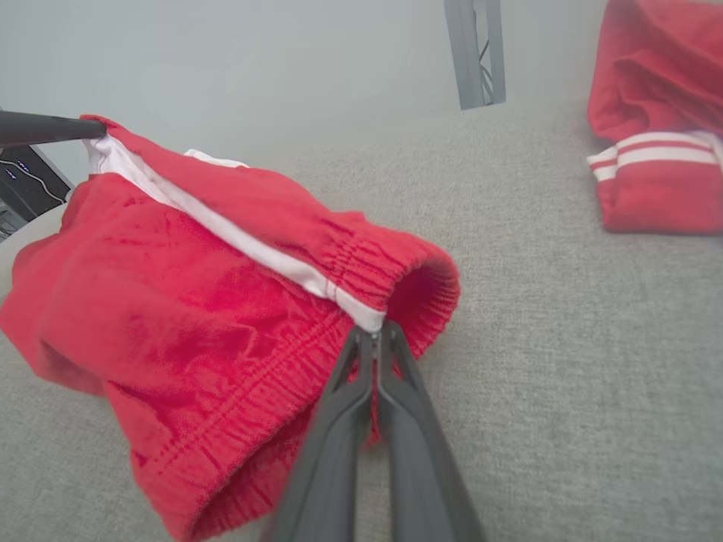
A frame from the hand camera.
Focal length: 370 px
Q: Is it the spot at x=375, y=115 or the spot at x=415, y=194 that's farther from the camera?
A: The spot at x=375, y=115.
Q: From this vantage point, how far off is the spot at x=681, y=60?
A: 15.3 cm.
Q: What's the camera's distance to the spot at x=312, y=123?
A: 65.2 cm.
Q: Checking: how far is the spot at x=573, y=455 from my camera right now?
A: 9.4 cm.
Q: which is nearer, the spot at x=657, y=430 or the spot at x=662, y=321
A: The spot at x=657, y=430.
